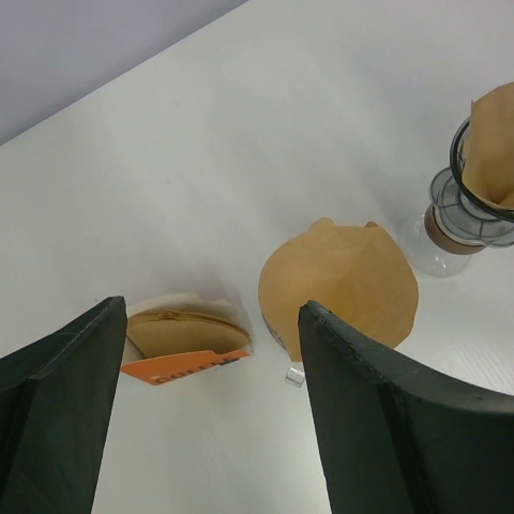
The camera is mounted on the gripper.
Q1. Find: distance between gripper tips and the orange filter box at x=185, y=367. Tell me briefly.
A1. roughly 344 mm

